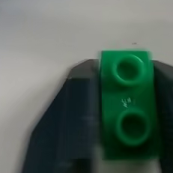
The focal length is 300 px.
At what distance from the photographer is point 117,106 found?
0.086 m

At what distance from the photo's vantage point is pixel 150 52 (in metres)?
0.106

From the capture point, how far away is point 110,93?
0.087m

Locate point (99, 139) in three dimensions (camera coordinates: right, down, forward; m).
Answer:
(0.004, 0.015, 0.085)

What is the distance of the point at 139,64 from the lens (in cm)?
8.7

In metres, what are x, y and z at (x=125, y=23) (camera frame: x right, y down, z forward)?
(0.015, -0.024, 0.110)

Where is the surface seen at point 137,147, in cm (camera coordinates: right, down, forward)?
(1.4, 1.7, 8.3)

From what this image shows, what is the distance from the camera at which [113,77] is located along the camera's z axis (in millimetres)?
87

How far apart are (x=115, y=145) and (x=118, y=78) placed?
0.062ft

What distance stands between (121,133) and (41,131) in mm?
24

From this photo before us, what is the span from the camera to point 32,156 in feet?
0.213

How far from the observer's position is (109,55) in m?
0.093

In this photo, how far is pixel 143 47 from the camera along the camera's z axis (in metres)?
0.107

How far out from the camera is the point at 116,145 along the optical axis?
0.279 ft
